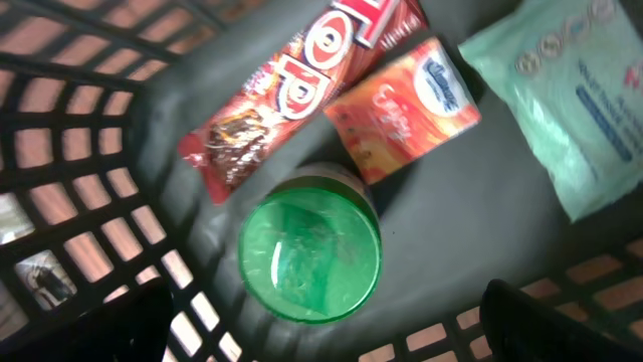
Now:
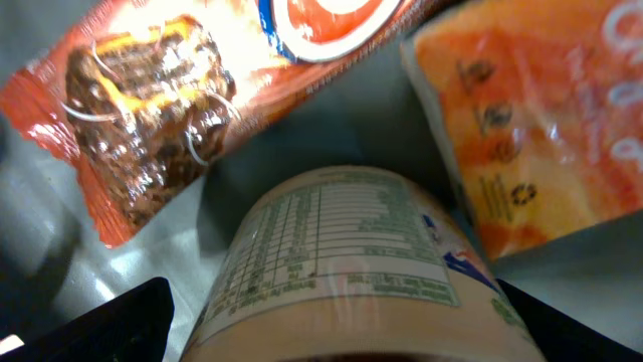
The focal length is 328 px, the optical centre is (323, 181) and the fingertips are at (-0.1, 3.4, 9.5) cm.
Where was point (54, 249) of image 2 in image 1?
[188, 212]
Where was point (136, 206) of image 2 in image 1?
[230, 182]
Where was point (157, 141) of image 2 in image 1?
[240, 153]
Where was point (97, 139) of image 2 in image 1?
[217, 155]
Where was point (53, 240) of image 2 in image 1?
[188, 208]
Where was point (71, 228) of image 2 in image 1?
[196, 203]
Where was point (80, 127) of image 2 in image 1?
[211, 151]
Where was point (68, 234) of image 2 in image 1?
[194, 205]
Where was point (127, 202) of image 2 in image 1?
[226, 180]
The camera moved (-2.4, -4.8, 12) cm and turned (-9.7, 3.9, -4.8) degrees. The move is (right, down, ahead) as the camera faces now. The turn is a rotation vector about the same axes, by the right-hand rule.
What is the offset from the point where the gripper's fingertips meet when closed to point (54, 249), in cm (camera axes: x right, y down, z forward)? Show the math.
Same point in image 1: (188, 212)
Lens distortion: small
Without the rotation = (188, 212) rotated by (9.7, -3.9, 4.8) degrees = (161, 144)
Parallax in x = 161 - 54 = 107 px
Pixels from centre = 161 - 323 = -162 px
Depth = (focal length * move right - pixels from centre * move ahead) / parallax = (328 * (-2.4) - (-162) * 12) / 107 = (-787.2 - (-1944)) / 107 = 1156.8 / 107 = 10.8 cm
Right of the camera ≈ -9.0 cm
Down from the camera ≈ 2.3 cm
From the fingertips = (right, down, depth) - fingertips = (-9.0, 2.3, 10.8) - (-0.1, 3.4, 9.5) = (-8.9, -1.1, 1.3) cm
Between the fingers? no
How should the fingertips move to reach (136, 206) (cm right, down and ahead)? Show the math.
Same point in image 1: (230, 182)
Lens distortion: small
Without the rotation = (230, 182) rotated by (9.7, -3.9, 4.8) degrees = (206, 116)
Parallax in y = 116 - 206 = -90 px
Pixels from centre = 116 - 181 = -65 px
Depth = (focal length * move down - pixels from centre * move ahead) / parallax = (328 * (-4.8) - (-65) * 12) / (-90) = (-1574.4 - (-780)) / (-90) = -794.4 / (-90) = 8.8 cm
Right of the camera = (x - centre x) * depth / focal length = (136 - 323) * 8.8 / 328 = -5.0 cm
Down from the camera = (y - centre y) * depth / focal length = (206 - 181) * 8.8 / 328 = 0.7 cm
From the fingertips = (right, down, depth) - fingertips = (-5.0, 0.7, 8.8) - (-0.1, 3.4, 9.5) = (-4.9, -2.7, -0.7) cm
Between the fingers? no
